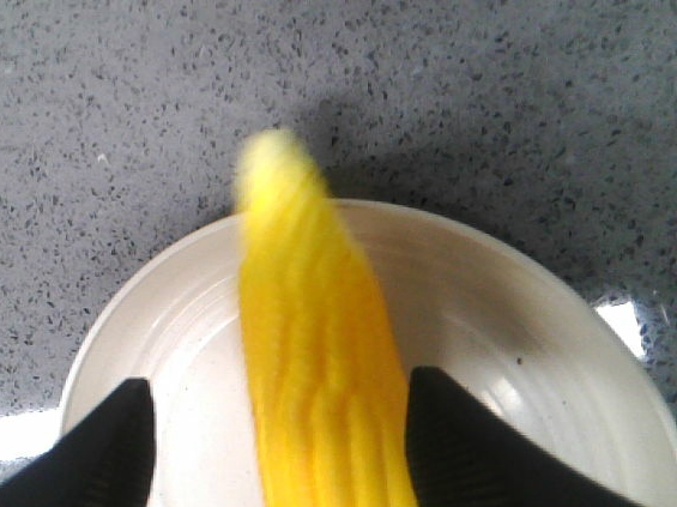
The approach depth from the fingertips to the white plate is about 59 mm.
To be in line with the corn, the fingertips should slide 12 mm right.
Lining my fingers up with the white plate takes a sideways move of 60 mm right.
